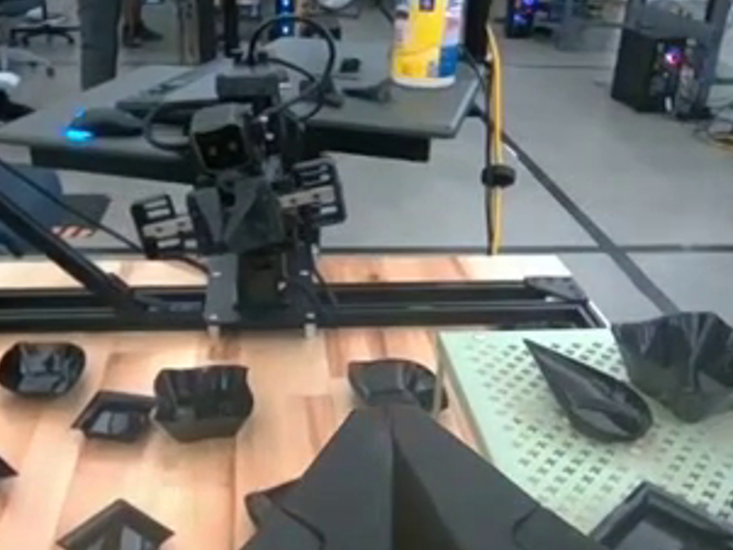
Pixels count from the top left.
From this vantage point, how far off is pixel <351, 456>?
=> roughly 0.09 meters
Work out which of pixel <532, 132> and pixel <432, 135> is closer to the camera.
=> pixel <432, 135>
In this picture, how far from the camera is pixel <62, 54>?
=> roughly 4.74 meters
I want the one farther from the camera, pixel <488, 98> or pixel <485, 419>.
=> pixel <488, 98>
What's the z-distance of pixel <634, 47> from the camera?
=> roughly 5.09 meters
